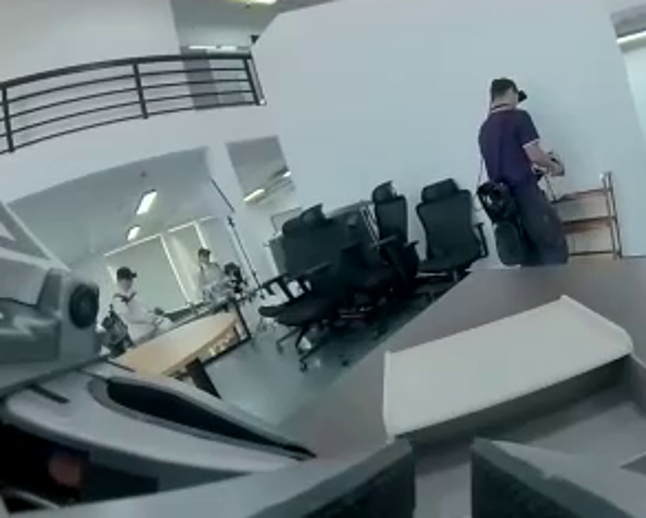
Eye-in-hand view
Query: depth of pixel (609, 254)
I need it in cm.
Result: 181 cm
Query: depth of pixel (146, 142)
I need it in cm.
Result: 380 cm
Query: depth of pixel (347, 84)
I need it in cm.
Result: 342 cm
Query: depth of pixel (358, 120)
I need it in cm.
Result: 344 cm
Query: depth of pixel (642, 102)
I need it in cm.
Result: 290 cm
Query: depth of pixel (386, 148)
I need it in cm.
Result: 327 cm
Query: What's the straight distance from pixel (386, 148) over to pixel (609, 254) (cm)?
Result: 231 cm
